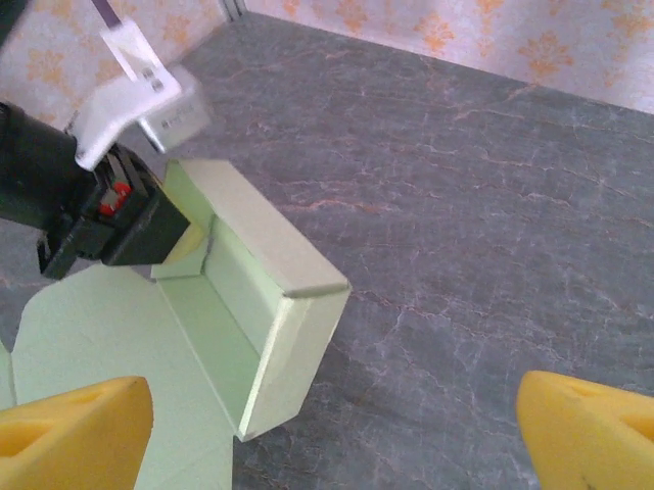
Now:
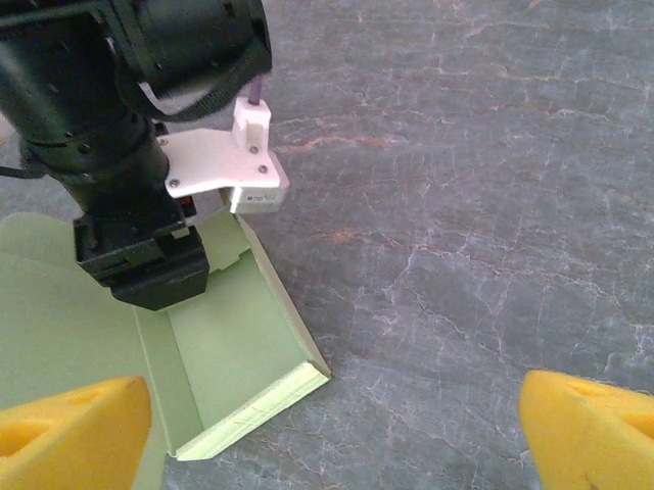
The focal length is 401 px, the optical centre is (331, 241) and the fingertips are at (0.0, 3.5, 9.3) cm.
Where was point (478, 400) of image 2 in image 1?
[453, 447]
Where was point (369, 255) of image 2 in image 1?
[363, 312]
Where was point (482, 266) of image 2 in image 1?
[461, 329]
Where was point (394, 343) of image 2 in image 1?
[383, 393]
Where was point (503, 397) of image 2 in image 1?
[474, 445]
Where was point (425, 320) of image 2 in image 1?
[410, 373]
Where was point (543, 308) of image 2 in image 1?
[510, 369]
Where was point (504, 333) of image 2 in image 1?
[477, 389]
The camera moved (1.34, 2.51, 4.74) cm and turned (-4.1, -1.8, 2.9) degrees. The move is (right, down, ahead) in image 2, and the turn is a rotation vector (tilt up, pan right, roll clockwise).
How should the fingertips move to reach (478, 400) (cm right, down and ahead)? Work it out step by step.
Match in image 1: (453, 447)
Lens distortion: small
With the camera's turn undone = (453, 447) rotated by (4.1, 1.8, -2.9) degrees = (472, 407)
Shift in y = 407 - 400 = 7 px, too small to triangulate
Estimated depth ≈ 24.3 cm
Right of the camera = (x - centre x) × depth / focal length = (478 - 331) × 24.3 / 401 = 8.9 cm
Down from the camera = (y - centre y) × depth / focal length = (400 - 241) × 24.3 / 401 = 9.6 cm
From the fingertips = (right, down, depth) - fingertips = (8.9, 9.6, 24.3) - (0.0, 3.5, 9.3) = (8.9, 6.1, 15.0) cm
Between the fingers? no
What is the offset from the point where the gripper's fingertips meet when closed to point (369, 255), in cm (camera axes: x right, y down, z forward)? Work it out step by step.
Match in image 1: (363, 312)
Lens distortion: small
With the camera's turn undone = (363, 312) rotated by (4.1, 1.8, -2.9) degrees = (378, 281)
Shift in y = 281 - 255 = 26 px
Pixels from centre = 281 - 241 = 40 px
Depth = (focal length × move down - pixels from centre × move ahead) / shift = (401 × 2.51 - 40 × 4.74) / 26 = (1006.51 - 189.6) / 26 = 816.91 / 26 = 31.4 cm
Right of the camera = (x - centre x) × depth / focal length = (369 - 331) × 31.4 / 401 = 3.0 cm
Down from the camera = (y - centre y) × depth / focal length = (255 - 241) × 31.4 / 401 = 1.1 cm
From the fingertips = (right, down, depth) - fingertips = (3.0, 1.1, 31.4) - (0.0, 3.5, 9.3) = (3.0, -2.4, 22.1) cm
Between the fingers? no
